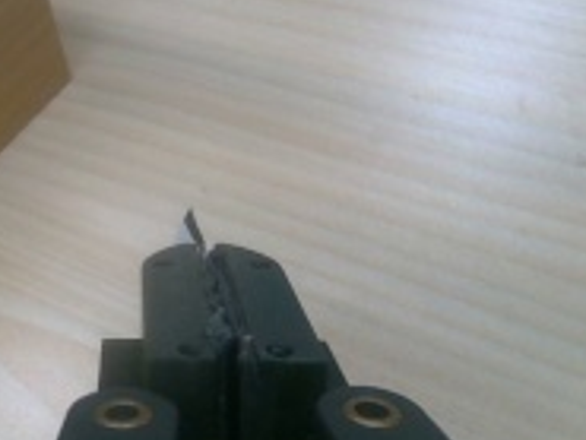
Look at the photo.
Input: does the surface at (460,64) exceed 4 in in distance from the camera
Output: yep
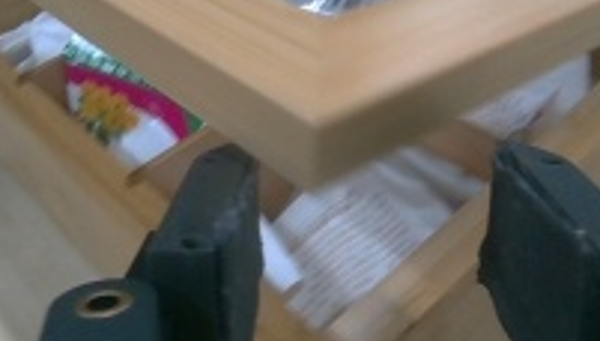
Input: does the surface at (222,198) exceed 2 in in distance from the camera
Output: yep
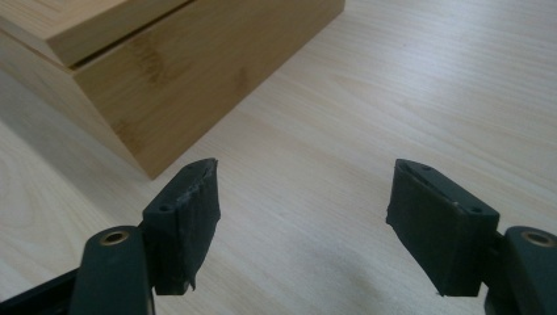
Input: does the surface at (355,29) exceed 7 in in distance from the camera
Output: yep
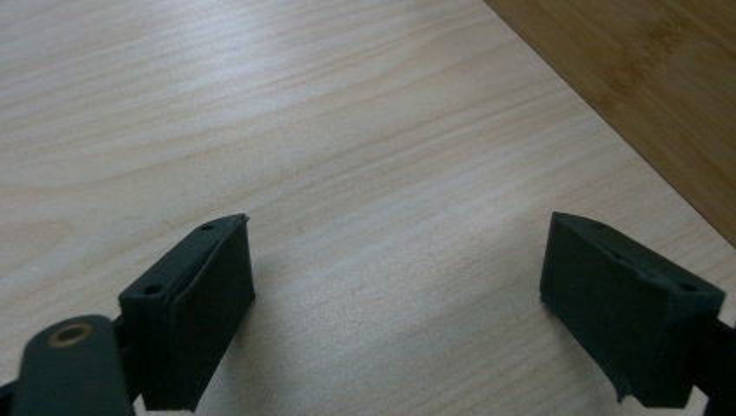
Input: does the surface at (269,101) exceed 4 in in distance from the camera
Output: yep
